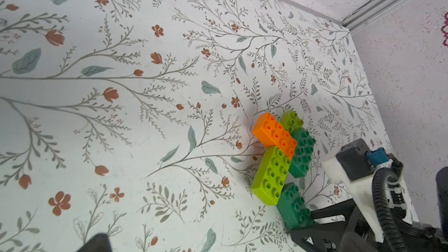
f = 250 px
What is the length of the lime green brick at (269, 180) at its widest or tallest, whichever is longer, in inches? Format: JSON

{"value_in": 2.6}

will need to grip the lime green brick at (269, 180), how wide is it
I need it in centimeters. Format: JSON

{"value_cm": 3.9}

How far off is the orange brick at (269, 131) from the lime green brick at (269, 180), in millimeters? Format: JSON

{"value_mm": 61}

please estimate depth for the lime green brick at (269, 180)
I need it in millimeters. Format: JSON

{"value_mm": 312}

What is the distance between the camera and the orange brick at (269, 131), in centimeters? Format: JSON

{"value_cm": 33.8}

